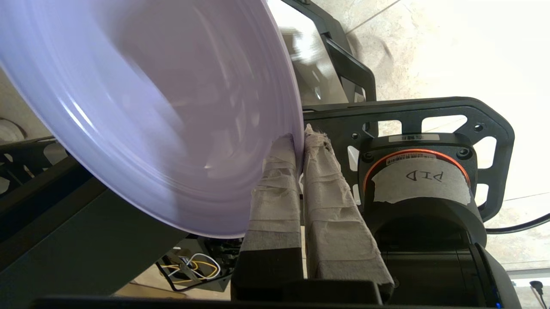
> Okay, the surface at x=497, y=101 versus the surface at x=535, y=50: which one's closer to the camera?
surface at x=535, y=50
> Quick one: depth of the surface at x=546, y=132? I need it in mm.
629
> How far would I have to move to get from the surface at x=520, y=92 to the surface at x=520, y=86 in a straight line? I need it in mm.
13
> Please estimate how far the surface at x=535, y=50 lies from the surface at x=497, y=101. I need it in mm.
116
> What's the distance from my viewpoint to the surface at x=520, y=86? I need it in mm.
576
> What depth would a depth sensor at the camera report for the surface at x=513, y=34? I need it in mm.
523
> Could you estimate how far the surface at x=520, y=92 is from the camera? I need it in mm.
583
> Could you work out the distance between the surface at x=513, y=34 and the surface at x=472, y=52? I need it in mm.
67
